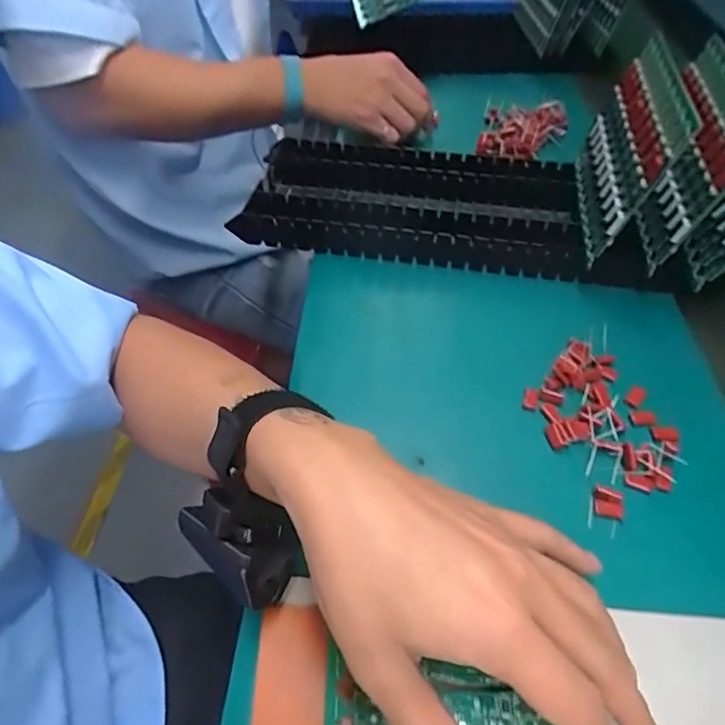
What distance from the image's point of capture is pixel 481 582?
0.651 feet

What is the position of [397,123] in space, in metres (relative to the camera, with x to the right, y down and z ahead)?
(0.036, -0.250, 0.551)

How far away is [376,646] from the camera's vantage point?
7.78 inches

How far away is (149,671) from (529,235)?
1.551ft

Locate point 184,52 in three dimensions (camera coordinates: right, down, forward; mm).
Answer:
(-180, -313, 531)

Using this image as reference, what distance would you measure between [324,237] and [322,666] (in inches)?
12.67

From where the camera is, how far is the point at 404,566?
19.6 centimetres

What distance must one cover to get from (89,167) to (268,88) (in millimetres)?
224

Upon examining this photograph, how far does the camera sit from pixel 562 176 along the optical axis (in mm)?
484

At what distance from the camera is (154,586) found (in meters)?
0.49

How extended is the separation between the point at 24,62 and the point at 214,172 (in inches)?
8.45

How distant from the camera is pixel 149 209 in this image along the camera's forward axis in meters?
0.62

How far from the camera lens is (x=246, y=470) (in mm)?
253

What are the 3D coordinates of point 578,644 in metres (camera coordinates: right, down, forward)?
(0.086, 0.112, 0.209)

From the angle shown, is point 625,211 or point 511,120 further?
point 511,120

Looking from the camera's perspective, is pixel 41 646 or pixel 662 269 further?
pixel 662 269

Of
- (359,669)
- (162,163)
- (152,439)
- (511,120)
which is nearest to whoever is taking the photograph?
(359,669)

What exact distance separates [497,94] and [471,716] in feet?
2.13

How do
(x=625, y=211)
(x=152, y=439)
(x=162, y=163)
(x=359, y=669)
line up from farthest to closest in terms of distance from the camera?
(x=162, y=163) > (x=625, y=211) > (x=152, y=439) > (x=359, y=669)

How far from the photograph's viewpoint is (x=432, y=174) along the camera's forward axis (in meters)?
0.49

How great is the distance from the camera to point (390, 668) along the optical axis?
0.654 feet

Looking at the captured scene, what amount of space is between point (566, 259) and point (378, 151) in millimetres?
208
